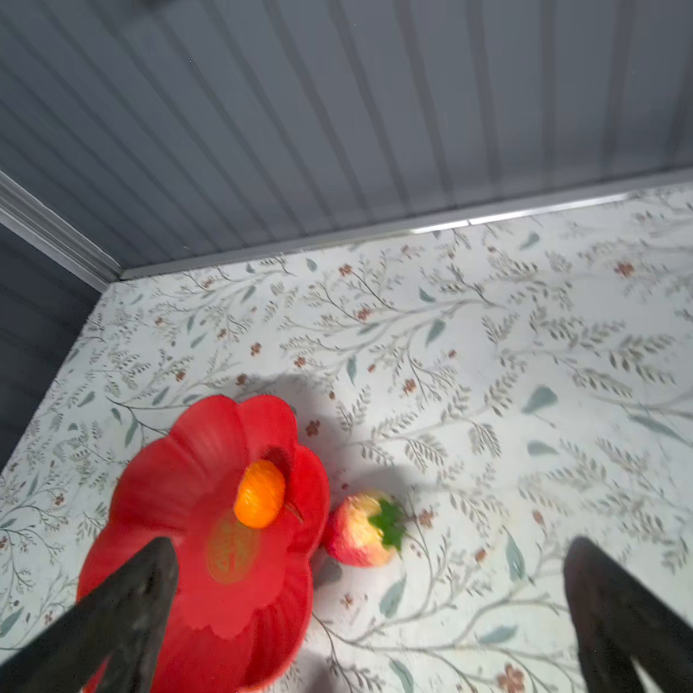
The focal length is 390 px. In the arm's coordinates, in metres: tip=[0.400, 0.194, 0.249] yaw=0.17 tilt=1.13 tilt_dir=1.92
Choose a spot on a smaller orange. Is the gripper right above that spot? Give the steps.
Smaller orange: at (259, 503)
Going straight down, the gripper lands at: (490, 610)
Offset right in the picture ~ -0.175 m
Offset up in the picture ~ 0.075 m
Picture right, in the arm's axes = (cos(yaw), sin(yaw)) = (cos(0.17), sin(0.17)) = (0.986, 0.169)
Picture up, in the arm's axes = (-sin(yaw), cos(yaw)) = (-0.169, 0.986)
Move = offset right * picture right + offset up * picture up = -0.175 * (0.986, 0.169) + 0.075 * (-0.169, 0.986) = (-0.185, 0.044) m
Target = tip + move = (0.400, 0.194) + (-0.185, 0.044) = (0.215, 0.238) m
Distance to move = sqrt((-0.185)**2 + 0.044**2) = 0.190 m
Lined up (within 0.02 m)? 0.190 >= 0.02, so no
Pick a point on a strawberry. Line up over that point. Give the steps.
Strawberry: at (362, 540)
Going straight down, the gripper lands at: (490, 610)
Offset right in the picture ~ -0.077 m
Offset up in the picture ~ 0.041 m
Picture right, in the arm's axes = (cos(yaw), sin(yaw)) = (cos(0.17), sin(0.17)) = (0.986, 0.169)
Picture up, in the arm's axes = (-sin(yaw), cos(yaw)) = (-0.169, 0.986)
Move = offset right * picture right + offset up * picture up = -0.077 * (0.986, 0.169) + 0.041 * (-0.169, 0.986) = (-0.083, 0.027) m
Target = tip + move = (0.400, 0.194) + (-0.083, 0.027) = (0.317, 0.221) m
Distance to move = sqrt((-0.083)**2 + 0.027**2) = 0.087 m
Lined up already (within 0.02 m)? 0.087 >= 0.02, so no
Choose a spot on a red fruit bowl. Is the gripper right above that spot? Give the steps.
Red fruit bowl: at (239, 617)
Going straight down, the gripper lands at: (490, 610)
Offset right in the picture ~ -0.211 m
Offset up in the picture ~ 0.002 m
Picture right, in the arm's axes = (cos(yaw), sin(yaw)) = (cos(0.17), sin(0.17)) = (0.986, 0.169)
Picture up, in the arm's axes = (-sin(yaw), cos(yaw)) = (-0.169, 0.986)
Move = offset right * picture right + offset up * picture up = -0.211 * (0.986, 0.169) + 0.002 * (-0.169, 0.986) = (-0.208, -0.034) m
Target = tip + move = (0.400, 0.194) + (-0.208, -0.034) = (0.192, 0.160) m
Distance to move = sqrt((-0.208)**2 + (-0.034)**2) = 0.211 m
Lined up (within 0.02 m)? 0.211 >= 0.02, so no
